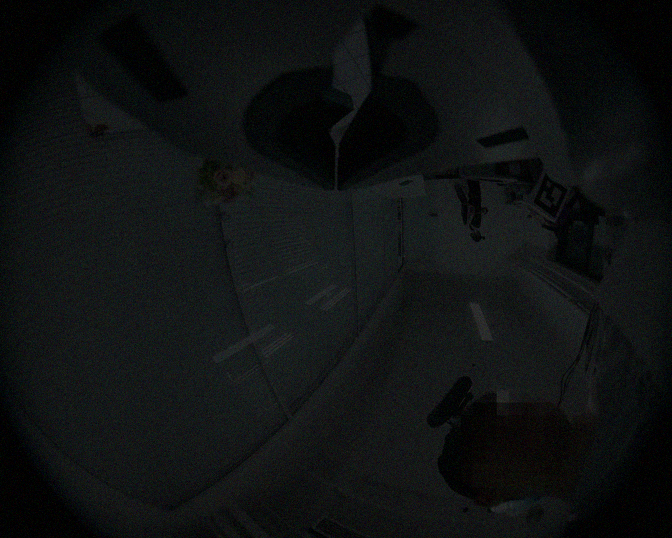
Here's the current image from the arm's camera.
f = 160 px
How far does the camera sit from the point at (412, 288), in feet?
14.2 feet.

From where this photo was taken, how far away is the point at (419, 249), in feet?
13.0 feet.

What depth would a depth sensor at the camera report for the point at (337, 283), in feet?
4.2 feet.

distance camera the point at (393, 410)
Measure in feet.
5.4 feet.

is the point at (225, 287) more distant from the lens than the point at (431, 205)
No.

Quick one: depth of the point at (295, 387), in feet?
3.1 feet.

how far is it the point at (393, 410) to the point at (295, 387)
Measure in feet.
5.6 feet.

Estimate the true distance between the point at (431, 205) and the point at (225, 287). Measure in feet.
14.6 feet.

